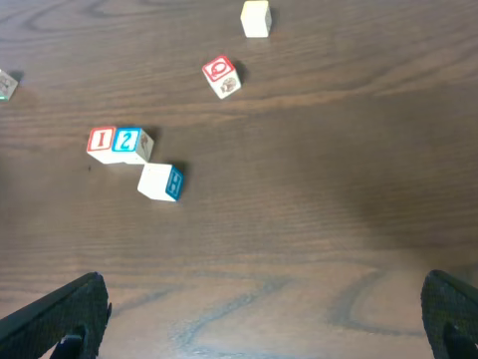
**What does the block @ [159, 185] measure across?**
Close to 4.0 cm.

